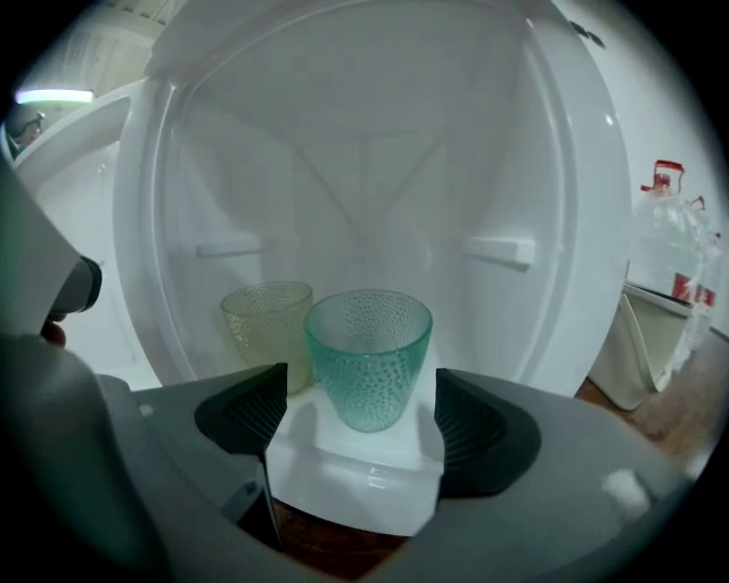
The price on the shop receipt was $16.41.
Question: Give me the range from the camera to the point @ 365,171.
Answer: approximately 193 millimetres

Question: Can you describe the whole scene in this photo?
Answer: A gripper with dark pads reaches toward a teal textured cup, with a pale yellow-green one beside it, inside a glossy white compartment. To the right, a clear container with a red handle and a beige bin stand outside the compartment. A bright light tube shows at the upper left, and part of the floor looks brown.

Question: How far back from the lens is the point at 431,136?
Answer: approximately 152 millimetres

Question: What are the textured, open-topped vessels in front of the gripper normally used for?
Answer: They are normally used for holding drinks.

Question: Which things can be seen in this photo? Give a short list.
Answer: Two textured cups, a white compartment, gripper jaws, a clear bottle with a red handle, a beige bin

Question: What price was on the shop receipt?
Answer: $16.41

